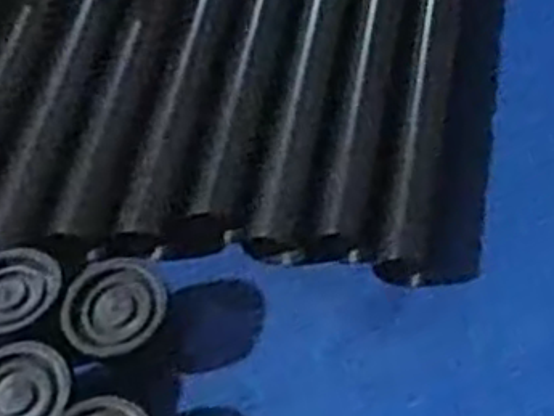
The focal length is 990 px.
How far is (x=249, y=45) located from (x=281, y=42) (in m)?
0.014

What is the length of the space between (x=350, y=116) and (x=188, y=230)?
0.079 metres

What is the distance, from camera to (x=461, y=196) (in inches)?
15.40

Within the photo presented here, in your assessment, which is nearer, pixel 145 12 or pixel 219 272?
pixel 219 272

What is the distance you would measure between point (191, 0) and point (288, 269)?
13.5 centimetres

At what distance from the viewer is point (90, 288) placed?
370 mm

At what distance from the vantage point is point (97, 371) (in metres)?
0.377

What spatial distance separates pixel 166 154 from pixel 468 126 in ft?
0.405

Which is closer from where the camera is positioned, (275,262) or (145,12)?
(275,262)

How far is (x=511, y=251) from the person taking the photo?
0.385 m

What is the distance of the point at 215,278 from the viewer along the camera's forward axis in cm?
39.4

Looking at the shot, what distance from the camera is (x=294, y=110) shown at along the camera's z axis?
41.2cm

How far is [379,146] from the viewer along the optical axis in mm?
396

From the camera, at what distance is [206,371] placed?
0.382 metres

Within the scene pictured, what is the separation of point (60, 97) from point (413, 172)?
153mm

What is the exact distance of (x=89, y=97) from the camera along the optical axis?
17.05 inches

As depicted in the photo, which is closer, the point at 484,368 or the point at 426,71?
the point at 484,368

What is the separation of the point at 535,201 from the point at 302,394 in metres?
0.121

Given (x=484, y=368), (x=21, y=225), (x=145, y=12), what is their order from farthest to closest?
(x=145, y=12)
(x=21, y=225)
(x=484, y=368)

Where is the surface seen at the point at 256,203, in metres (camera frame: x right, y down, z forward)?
(-0.007, -0.002, 0.394)

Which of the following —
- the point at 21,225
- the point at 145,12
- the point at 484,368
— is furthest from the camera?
the point at 145,12

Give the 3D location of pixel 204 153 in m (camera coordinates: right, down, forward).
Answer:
(-0.028, -0.022, 0.408)

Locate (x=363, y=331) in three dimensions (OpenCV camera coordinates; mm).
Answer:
(33, 47, 377)
